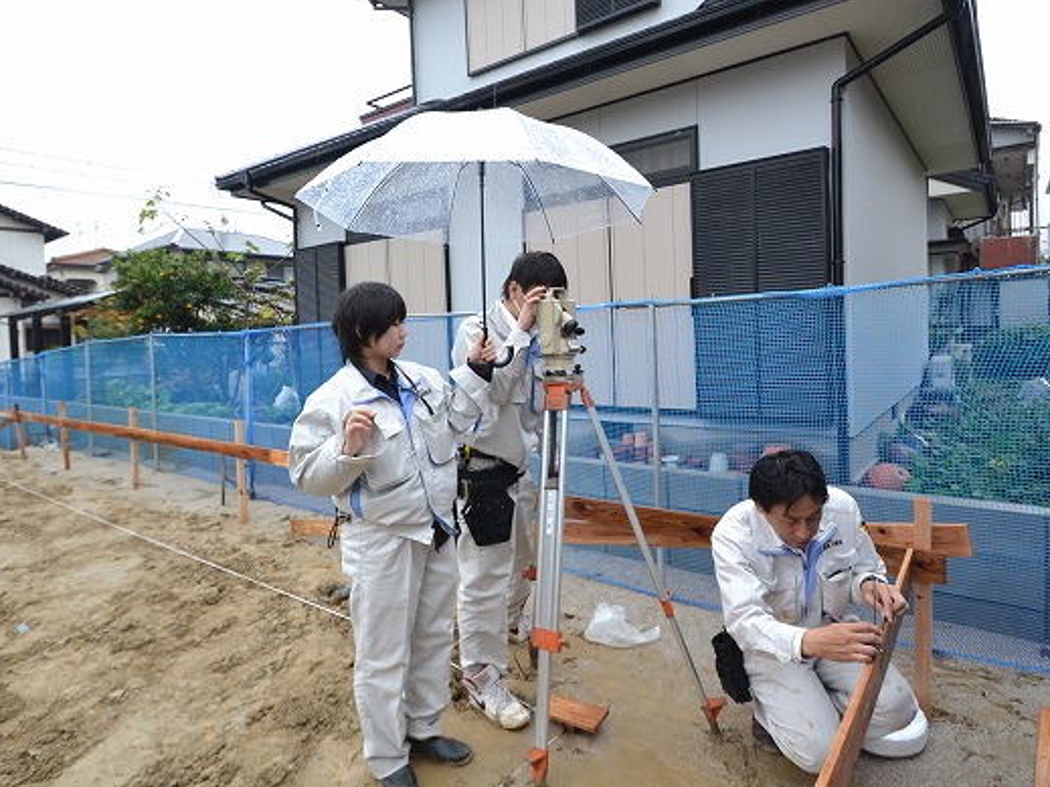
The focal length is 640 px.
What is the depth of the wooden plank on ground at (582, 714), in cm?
269.7
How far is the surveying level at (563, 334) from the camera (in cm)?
231.2
